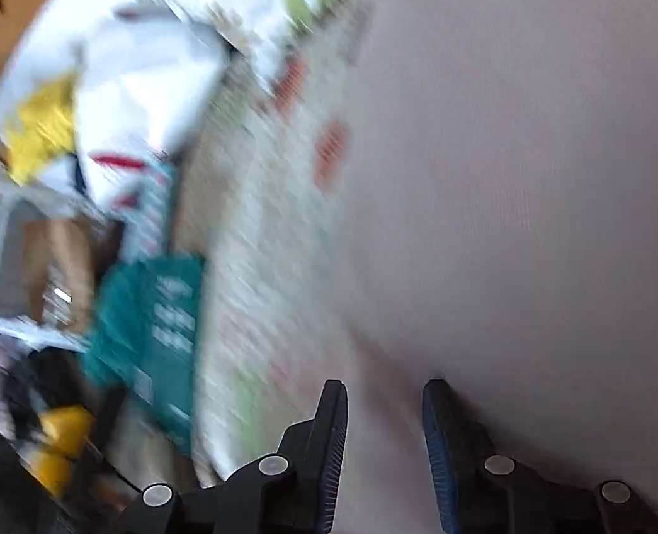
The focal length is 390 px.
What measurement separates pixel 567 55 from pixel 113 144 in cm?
82.9

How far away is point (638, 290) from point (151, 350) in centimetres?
75.9

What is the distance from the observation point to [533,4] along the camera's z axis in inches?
4.43

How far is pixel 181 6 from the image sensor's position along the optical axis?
492 mm

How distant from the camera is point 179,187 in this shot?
2.479ft

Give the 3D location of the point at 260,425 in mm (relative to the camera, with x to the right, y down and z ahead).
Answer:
(-62, 136, 315)

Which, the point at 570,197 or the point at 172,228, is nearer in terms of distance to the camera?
the point at 570,197

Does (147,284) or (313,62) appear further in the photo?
(147,284)

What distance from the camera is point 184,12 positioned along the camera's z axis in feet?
1.704

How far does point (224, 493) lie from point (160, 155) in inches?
32.03

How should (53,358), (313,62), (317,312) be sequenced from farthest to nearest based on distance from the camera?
1. (53,358)
2. (313,62)
3. (317,312)

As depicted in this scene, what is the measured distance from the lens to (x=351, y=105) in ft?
0.900

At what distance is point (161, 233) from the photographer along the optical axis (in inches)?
30.03

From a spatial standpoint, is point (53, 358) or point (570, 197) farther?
point (53, 358)

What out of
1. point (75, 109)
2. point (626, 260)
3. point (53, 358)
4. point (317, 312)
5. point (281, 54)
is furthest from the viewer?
point (53, 358)

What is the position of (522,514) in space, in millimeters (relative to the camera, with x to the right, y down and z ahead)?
(35, 47, 56)

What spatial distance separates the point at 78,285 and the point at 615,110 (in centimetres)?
115.7

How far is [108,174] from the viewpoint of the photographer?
732 mm

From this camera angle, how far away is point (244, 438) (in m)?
0.353

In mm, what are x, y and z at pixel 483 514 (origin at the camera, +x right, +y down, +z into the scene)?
(30, 50, 63)

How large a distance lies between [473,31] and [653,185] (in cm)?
11.8

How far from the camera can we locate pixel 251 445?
0.331 m
